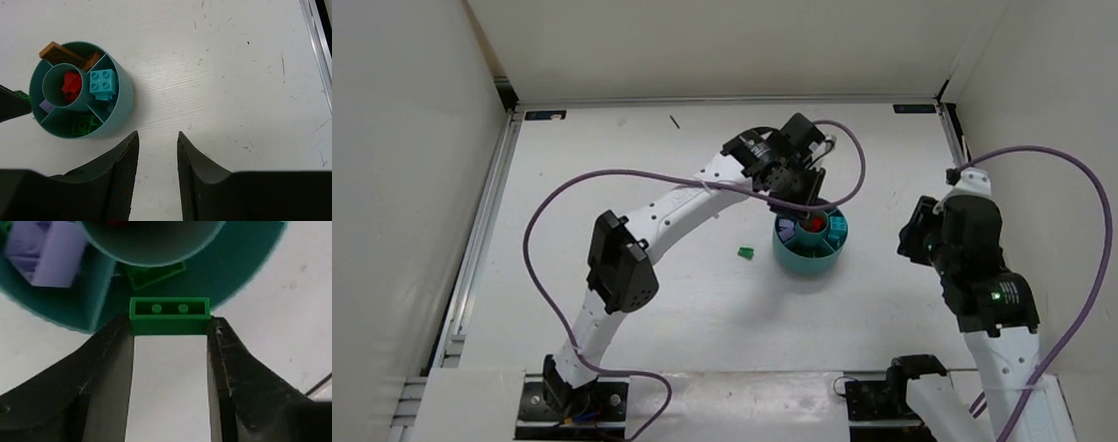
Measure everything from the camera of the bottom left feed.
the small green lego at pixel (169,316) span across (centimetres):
1.2
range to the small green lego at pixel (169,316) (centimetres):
14.1
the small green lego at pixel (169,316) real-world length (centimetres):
2.4
